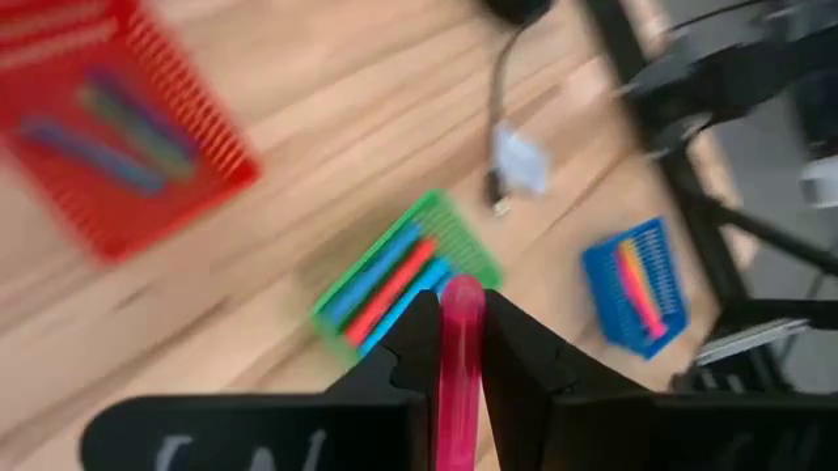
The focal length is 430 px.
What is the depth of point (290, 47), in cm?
37.1
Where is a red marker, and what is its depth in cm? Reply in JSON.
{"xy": [376, 308], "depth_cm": 37.3}
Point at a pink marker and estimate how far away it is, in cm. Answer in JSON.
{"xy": [464, 298], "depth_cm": 9.6}
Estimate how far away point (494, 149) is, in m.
0.47
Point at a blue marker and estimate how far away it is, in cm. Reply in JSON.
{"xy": [437, 268], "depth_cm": 40.8}
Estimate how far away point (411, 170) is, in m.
0.42
